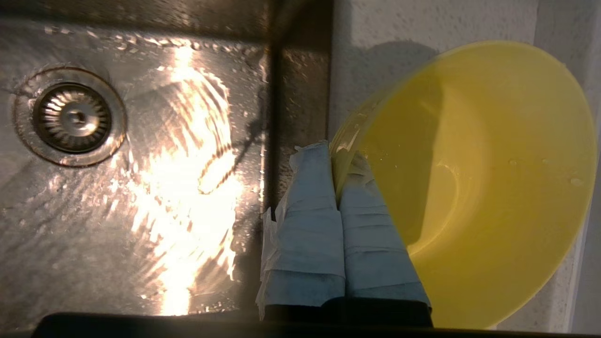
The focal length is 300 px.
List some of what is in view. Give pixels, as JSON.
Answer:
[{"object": "speckled counter", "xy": [399, 28]}, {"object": "pale-yellow bowl", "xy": [493, 165]}]

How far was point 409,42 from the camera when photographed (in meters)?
0.226

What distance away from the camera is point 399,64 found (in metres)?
0.224

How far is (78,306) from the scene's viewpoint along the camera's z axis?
40.6 centimetres

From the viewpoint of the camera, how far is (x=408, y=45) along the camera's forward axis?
0.741 ft

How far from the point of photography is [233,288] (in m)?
0.457
